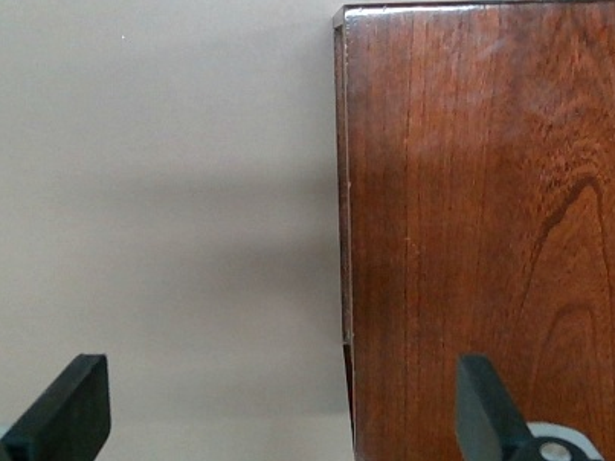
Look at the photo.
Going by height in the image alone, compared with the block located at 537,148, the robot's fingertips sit lower.
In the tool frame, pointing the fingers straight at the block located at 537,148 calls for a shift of 15cm right and 5cm up.
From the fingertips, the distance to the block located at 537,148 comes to 27cm.
